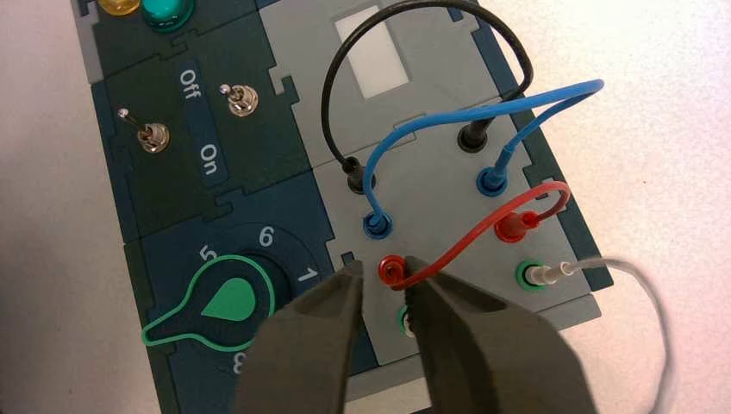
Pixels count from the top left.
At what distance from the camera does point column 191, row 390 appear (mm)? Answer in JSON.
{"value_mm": 178}
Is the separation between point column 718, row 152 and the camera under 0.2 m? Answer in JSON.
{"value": false}
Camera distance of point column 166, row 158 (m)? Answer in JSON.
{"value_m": 0.199}
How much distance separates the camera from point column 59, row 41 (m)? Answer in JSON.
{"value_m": 0.330}
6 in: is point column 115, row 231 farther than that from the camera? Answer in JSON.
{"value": true}
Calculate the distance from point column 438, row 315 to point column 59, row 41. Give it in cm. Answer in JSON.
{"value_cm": 41.5}
